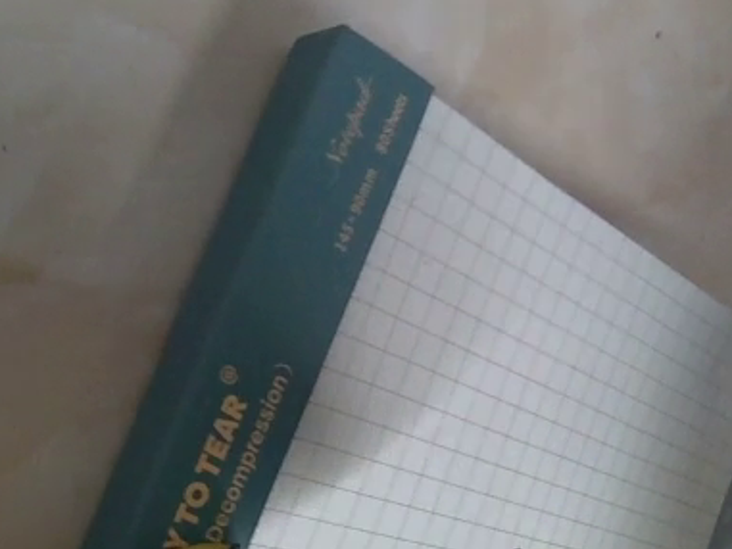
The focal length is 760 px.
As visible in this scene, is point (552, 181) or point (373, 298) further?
point (552, 181)

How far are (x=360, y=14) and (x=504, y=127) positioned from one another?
0.111 feet

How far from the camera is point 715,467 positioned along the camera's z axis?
181mm

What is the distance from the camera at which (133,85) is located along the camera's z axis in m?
0.096

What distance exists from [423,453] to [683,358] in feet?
0.239

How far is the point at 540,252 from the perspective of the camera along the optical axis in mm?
140

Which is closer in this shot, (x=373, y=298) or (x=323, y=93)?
(x=323, y=93)

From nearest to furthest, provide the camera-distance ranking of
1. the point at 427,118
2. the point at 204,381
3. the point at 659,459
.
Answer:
the point at 204,381, the point at 427,118, the point at 659,459

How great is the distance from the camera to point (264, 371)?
99 millimetres

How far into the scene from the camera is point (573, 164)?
0.472 feet

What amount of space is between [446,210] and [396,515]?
0.052 meters

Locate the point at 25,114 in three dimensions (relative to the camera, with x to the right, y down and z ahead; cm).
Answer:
(-4.0, -1.9, 8.9)

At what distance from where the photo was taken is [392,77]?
104mm

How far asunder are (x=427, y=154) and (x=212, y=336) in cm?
4.7

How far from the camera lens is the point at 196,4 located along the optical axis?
0.327ft

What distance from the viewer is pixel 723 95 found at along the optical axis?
0.170 meters

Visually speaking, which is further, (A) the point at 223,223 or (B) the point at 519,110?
(B) the point at 519,110

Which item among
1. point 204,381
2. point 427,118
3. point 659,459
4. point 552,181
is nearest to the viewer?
point 204,381

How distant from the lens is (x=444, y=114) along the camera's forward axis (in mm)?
122

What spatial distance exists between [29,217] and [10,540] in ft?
0.132

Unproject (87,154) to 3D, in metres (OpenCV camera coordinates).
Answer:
(-0.034, -0.015, 0.094)

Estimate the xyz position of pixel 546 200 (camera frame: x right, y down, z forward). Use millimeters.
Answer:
(33, -13, 138)

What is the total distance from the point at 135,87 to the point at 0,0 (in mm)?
17
